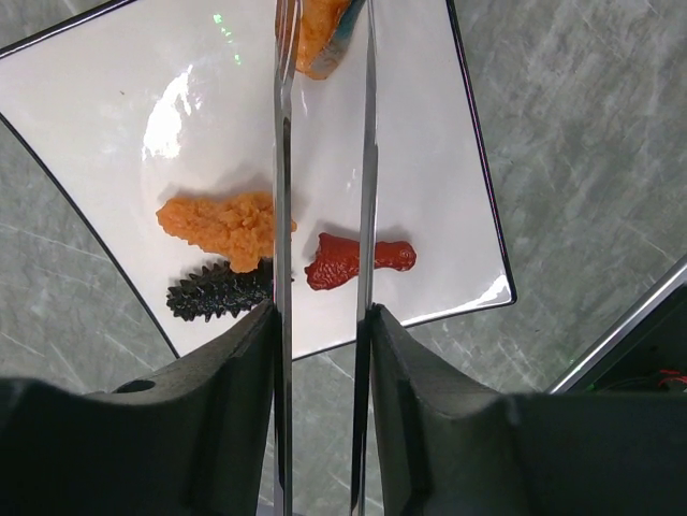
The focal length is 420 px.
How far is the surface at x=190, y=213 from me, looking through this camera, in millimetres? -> Approximately 221 millimetres.
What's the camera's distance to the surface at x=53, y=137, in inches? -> Looks like 8.1 inches.
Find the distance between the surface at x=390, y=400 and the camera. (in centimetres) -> Roughly 8.5 centimetres.
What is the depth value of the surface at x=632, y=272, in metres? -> The depth is 0.278 metres.
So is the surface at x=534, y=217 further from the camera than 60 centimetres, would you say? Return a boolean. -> false
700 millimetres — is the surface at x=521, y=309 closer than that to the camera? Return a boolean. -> true
